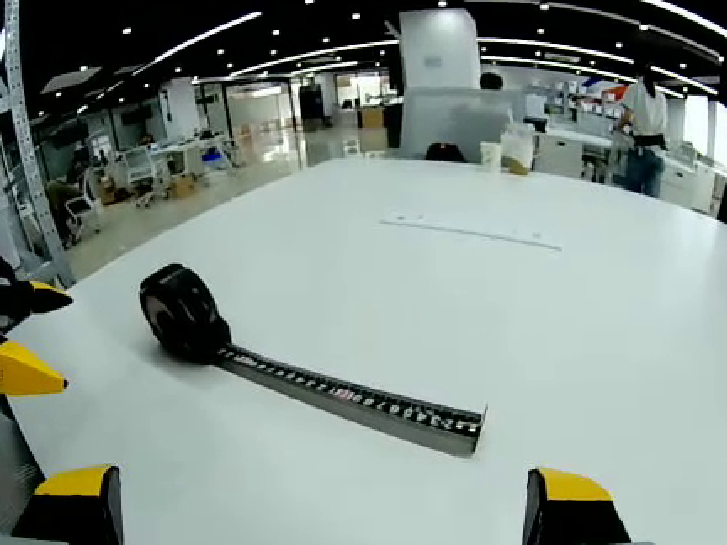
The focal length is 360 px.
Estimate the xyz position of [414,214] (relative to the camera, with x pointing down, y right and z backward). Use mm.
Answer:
(-104, 93, -631)

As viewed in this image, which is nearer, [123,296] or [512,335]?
[512,335]

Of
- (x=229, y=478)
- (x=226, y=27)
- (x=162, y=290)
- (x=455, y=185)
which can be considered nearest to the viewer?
(x=229, y=478)

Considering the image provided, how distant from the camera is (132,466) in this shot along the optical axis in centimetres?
19.1

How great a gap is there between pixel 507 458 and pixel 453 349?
119 millimetres

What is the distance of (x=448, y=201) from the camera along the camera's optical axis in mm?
703

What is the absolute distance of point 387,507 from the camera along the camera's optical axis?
0.176 meters

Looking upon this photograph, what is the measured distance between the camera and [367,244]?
51.9 cm

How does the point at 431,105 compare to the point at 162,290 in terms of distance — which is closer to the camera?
the point at 162,290

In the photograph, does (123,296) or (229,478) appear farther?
(123,296)

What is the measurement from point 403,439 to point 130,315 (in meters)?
0.365

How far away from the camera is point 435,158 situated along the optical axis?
1.177 meters

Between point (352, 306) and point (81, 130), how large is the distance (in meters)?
6.034

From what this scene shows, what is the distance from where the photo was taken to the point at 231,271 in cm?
46.4

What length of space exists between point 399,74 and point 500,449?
5.847 m

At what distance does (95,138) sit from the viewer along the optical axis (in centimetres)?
401.7

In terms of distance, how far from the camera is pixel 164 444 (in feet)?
0.699

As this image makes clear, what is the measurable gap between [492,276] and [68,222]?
391.5cm

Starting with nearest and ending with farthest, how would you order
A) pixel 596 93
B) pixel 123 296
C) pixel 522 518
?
pixel 522 518, pixel 123 296, pixel 596 93

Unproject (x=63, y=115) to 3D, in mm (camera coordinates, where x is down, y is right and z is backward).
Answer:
(-2585, -4485, -3622)

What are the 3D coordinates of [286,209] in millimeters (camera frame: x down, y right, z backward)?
(-129, -153, -705)

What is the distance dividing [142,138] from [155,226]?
9.468 ft

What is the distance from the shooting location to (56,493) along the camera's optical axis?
5.5 centimetres
